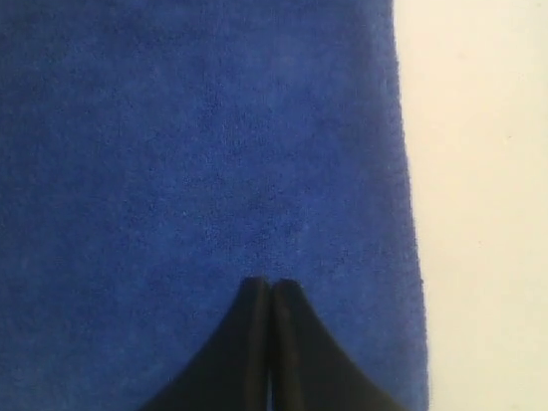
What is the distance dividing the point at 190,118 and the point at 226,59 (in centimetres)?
2.5

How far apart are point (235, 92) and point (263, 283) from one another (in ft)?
0.282

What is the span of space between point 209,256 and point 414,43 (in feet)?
0.349

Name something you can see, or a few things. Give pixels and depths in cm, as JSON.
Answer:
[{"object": "cloth", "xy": [170, 147], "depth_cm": 17.7}]

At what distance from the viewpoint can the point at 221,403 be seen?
0.225ft

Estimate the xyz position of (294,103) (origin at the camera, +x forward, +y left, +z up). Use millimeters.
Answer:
(174, -7, 36)

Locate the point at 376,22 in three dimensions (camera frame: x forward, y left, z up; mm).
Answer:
(172, -36, 65)

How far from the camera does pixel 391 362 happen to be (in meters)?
0.181

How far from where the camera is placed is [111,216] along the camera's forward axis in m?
0.180

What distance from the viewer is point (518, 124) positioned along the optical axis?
0.573 ft

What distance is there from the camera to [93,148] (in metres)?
0.179

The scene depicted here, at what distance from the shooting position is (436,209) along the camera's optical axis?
17.9cm

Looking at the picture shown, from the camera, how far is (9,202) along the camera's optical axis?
0.596 feet

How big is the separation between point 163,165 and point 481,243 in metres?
0.118

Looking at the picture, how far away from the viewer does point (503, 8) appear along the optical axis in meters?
0.172
